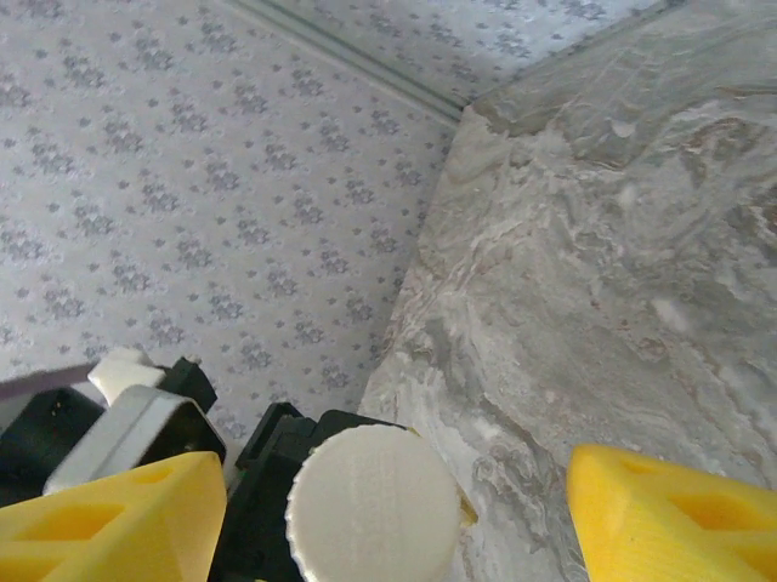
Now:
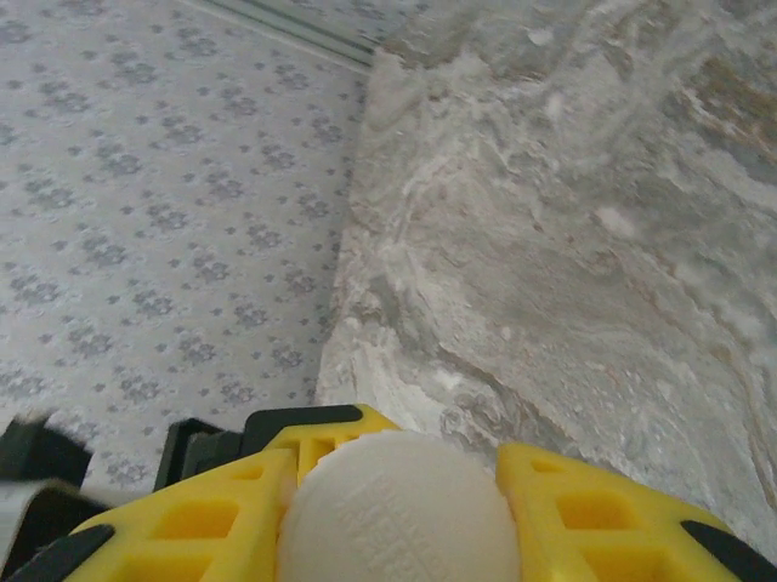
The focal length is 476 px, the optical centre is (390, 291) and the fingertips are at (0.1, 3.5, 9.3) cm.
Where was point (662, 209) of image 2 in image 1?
[715, 311]
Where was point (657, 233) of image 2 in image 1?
[708, 333]
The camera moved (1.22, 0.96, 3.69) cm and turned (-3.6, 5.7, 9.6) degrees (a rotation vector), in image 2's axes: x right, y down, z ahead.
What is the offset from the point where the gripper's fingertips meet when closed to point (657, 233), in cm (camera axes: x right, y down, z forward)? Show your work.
Match in image 1: (708, 333)
Lens distortion: small
Corrected for the turn = (708, 333) rotated by (3.6, -5.7, -9.6) degrees = (644, 255)
Disparity in y = 255 - 233 = 22 px
Pixels from centre = 255 - 291 = -36 px
Depth = (focal length * move down - pixels from centre * move ahead) / disparity = (476 * 0.96 - (-36) * 3.69) / 22 = (456.96 - (-132.84)) / 22 = 589.8 / 22 = 26.8 cm
Right of the camera ~ 15.2 cm
Down from the camera ~ -3.3 cm
Offset = (right, down, depth) - fingertips = (15.2, -3.3, 26.8) - (0.1, 3.5, 9.3) = (15.1, -6.8, 17.5) cm
Would closing now pinch that exact spot? no
